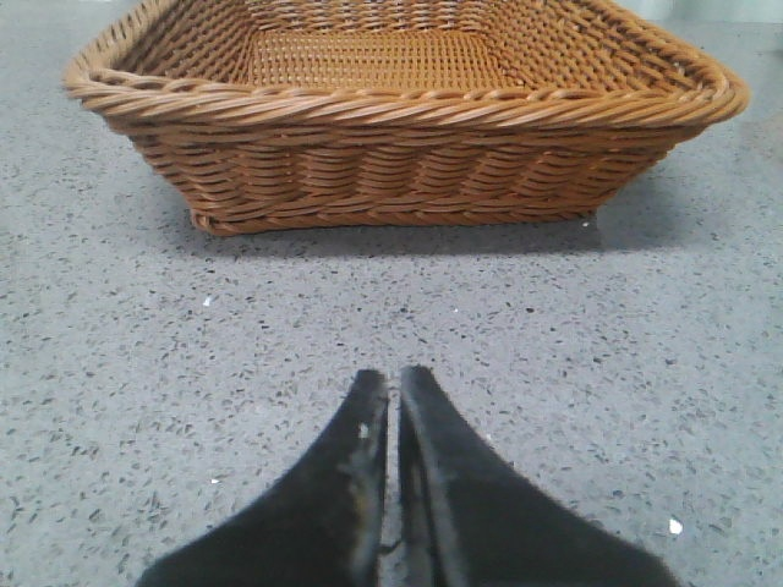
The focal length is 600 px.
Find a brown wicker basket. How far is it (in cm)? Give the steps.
Pixel: (404, 160)
Endpoints: (103, 118), (729, 118)
Apparent size = 729 - 103 = 626 px
Actual size ≈ 20.5 cm
Depth = focal length · actual size / apparent size = 600 · 20.5 / 626 = 19.6 cm
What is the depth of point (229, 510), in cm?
14.5
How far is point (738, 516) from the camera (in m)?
0.150
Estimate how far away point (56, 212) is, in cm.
25.2
